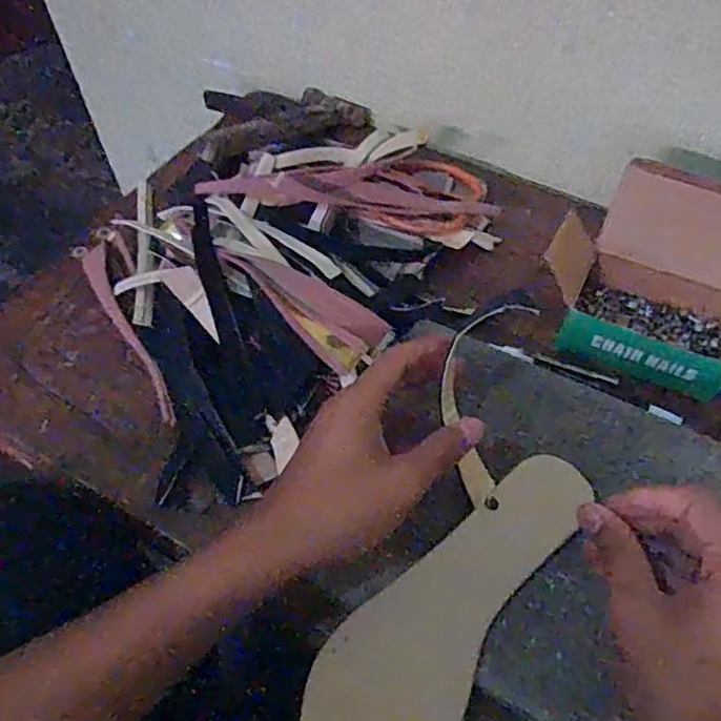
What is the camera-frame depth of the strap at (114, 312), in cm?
48.8
